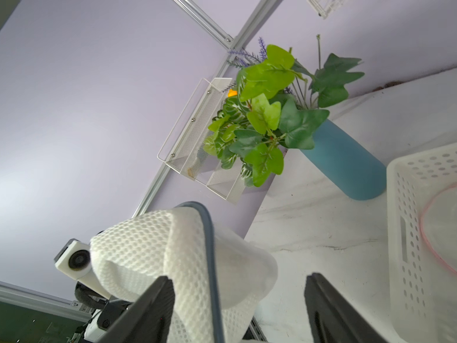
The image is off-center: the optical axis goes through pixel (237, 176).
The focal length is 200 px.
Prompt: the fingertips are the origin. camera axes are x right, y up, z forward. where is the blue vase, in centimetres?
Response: (19.6, 7.9, 28.6)

